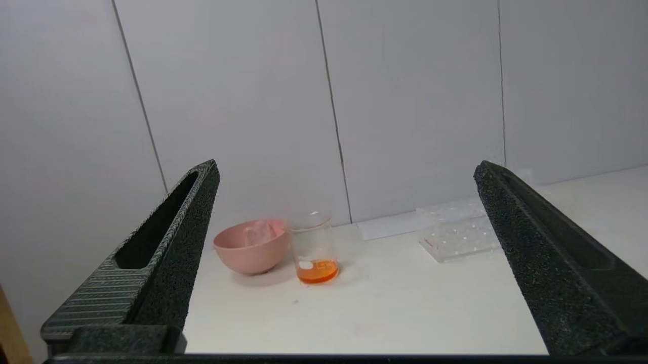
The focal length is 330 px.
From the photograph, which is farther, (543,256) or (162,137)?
(162,137)

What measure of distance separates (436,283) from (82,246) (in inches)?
30.24

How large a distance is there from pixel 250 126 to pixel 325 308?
1.383 feet

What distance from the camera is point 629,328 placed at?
6.0 centimetres

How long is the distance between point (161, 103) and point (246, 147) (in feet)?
0.65

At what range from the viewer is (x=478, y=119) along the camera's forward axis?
2.494 ft

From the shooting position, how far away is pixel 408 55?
711 mm

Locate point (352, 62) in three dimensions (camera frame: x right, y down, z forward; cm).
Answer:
(6.7, -25.3, 70.4)

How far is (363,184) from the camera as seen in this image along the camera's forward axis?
77.4 centimetres

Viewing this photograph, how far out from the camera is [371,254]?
0.59 metres

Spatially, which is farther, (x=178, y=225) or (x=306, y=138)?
(x=306, y=138)

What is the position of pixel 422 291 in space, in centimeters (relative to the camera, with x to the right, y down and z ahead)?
(14.7, 16.2, 46.9)

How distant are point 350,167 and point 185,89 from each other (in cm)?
39.6

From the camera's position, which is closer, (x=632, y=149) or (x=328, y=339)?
(x=328, y=339)

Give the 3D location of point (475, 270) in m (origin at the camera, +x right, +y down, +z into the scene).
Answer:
(0.236, 0.139, 0.494)

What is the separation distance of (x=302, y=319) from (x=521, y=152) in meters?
0.67

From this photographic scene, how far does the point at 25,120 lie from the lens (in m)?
0.67

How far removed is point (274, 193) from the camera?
0.76 metres

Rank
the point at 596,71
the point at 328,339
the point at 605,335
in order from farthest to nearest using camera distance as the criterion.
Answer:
the point at 596,71 → the point at 328,339 → the point at 605,335

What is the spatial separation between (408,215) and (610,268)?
672 millimetres

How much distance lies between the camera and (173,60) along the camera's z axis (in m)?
0.67

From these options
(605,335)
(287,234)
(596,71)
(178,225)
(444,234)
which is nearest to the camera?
(605,335)

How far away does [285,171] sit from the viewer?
0.75 metres
